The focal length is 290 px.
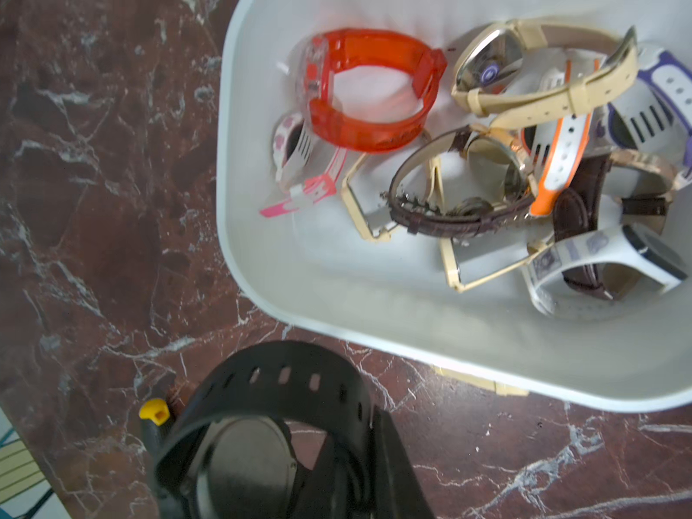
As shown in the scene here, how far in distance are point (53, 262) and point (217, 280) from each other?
186mm

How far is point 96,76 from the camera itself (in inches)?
9.63

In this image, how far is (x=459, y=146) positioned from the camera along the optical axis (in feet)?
0.530

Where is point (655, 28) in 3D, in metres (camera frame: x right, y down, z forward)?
(0.133, -0.093, 0.117)

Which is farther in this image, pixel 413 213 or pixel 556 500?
pixel 556 500

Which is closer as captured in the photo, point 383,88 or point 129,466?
point 383,88

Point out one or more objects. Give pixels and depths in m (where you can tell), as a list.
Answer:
- storage box (350, 288): 0.190 m
- black watch (261, 395)

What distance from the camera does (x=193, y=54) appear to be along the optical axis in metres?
0.217

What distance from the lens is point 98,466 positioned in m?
0.342

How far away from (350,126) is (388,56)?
52mm

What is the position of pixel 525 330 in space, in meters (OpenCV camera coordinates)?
(0.106, 0.039, 0.166)

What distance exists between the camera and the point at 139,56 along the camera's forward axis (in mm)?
230

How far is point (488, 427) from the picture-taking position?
20.7cm

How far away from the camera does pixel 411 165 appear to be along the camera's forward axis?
157 millimetres

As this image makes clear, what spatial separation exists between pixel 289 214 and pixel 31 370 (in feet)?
1.212

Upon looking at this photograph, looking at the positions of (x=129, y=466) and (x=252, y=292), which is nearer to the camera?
(x=252, y=292)

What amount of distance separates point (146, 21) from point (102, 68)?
5.4 centimetres

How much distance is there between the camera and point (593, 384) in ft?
0.425
